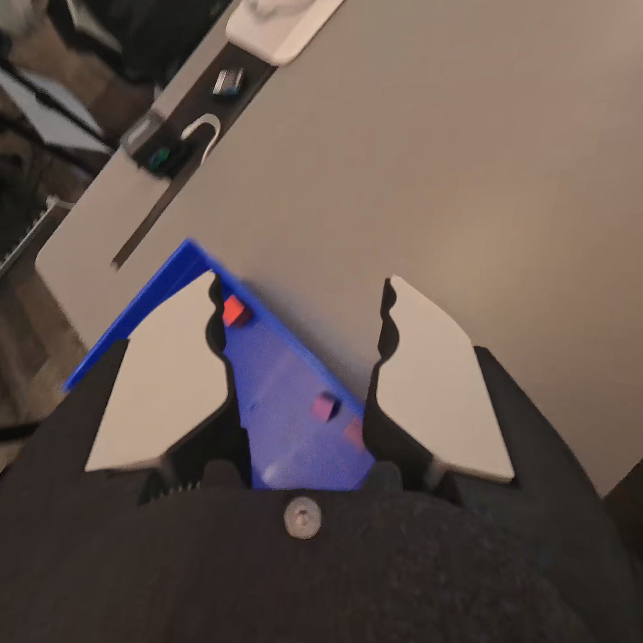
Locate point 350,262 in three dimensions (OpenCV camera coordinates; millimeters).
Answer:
(31, -71, 363)

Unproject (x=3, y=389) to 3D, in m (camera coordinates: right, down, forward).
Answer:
(-1.671, 0.344, 1.595)

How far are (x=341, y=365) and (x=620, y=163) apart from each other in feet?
1.072

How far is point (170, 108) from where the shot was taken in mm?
484

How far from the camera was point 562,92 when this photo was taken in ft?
1.058

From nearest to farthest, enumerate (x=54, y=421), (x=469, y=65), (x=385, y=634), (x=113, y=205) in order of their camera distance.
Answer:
1. (x=385, y=634)
2. (x=54, y=421)
3. (x=469, y=65)
4. (x=113, y=205)

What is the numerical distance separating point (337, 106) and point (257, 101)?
0.415 ft

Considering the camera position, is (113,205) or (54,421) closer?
(54,421)

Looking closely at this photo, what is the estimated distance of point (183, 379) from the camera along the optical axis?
76 mm

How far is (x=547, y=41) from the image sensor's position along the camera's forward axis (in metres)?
0.333

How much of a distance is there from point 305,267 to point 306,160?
0.145m

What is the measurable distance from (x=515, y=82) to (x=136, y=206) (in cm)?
52.8

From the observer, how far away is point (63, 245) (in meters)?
0.509

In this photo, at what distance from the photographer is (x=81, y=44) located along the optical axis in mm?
973

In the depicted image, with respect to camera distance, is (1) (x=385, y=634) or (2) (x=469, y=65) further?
(2) (x=469, y=65)

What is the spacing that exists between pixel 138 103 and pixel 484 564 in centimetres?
219.2

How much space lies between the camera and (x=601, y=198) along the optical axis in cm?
30.2

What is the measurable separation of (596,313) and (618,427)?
0.309ft

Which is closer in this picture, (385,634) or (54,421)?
(385,634)

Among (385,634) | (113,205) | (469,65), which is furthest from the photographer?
(113,205)

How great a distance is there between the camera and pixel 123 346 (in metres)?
0.084

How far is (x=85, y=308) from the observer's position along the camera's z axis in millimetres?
473

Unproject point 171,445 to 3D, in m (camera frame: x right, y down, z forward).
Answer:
(-0.030, 0.024, 0.063)
